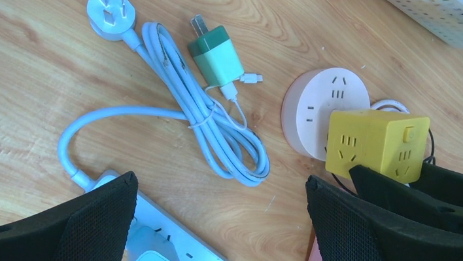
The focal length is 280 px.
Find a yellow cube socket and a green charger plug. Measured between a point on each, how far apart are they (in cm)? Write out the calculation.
Yellow cube socket: at (377, 138), depth ~ 22.4 cm
Green charger plug: at (211, 48), depth ~ 23.0 cm
Difference across the image ~ 15.1 cm
Depth difference = 23.0 - 22.4 = 0.6 cm
Total distance = sqrt(difference across the image**2 + depth difference**2) = sqrt(15.1**2 + 0.6**2) = 15.1 cm
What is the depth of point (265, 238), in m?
0.328
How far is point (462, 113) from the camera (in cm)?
42.1
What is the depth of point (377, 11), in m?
0.335
